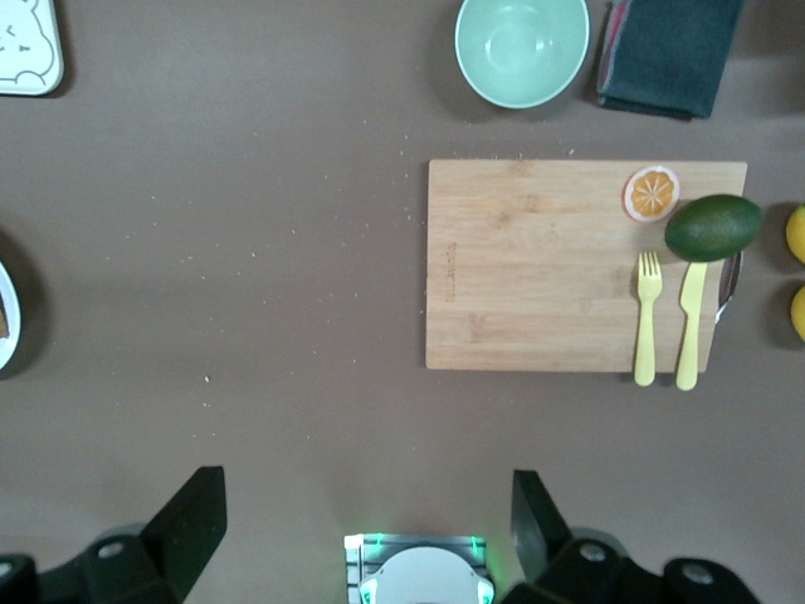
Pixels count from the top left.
Q1. Can you estimate how far the orange slice near (652,189) is from the green bowl near (521,49)? (in m)
A1. around 0.194 metres

Q2. If you measured straight from the cutting board near (535,244) to the yellow plastic fork near (649,276) with a ruler, what would you get? (in m)
A2. around 0.127 metres

Q3. What's the minimum gripper opening that fits around the orange slice? (in m)
A3. around 0.056 metres

